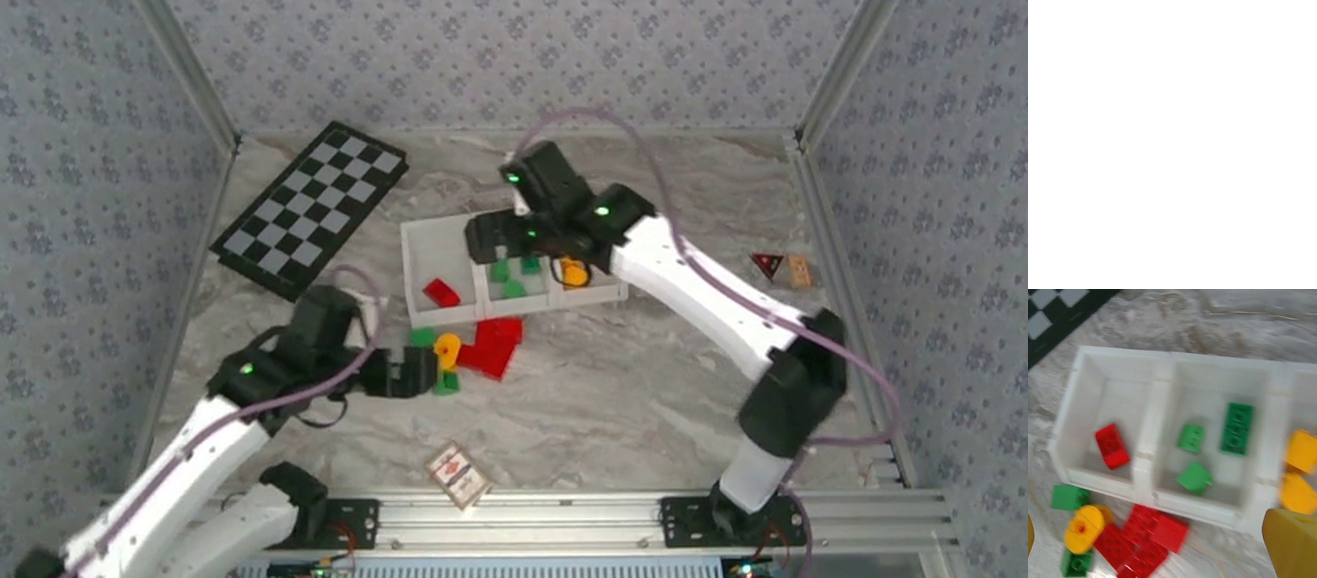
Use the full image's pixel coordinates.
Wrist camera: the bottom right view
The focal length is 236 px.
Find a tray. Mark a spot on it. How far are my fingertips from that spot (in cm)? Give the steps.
Where the fingertips would meet: at (1148, 522), depth ≈ 9.3 cm
Tray: at (1154, 463), depth ≈ 25.6 cm
Forward = object depth − fingertip depth = 25.6 − 9.3 = 16.3 cm
Right of the fingertips ≈ 0.8 cm
Down from the fingertips ≈ -0.3 cm
Straight-line distance = √(forward² + right² + down²) = √(16.3² + 0.8² + (-0.3)²) = 16.3 cm
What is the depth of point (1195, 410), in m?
0.326
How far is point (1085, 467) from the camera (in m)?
0.348
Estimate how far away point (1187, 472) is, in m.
0.282
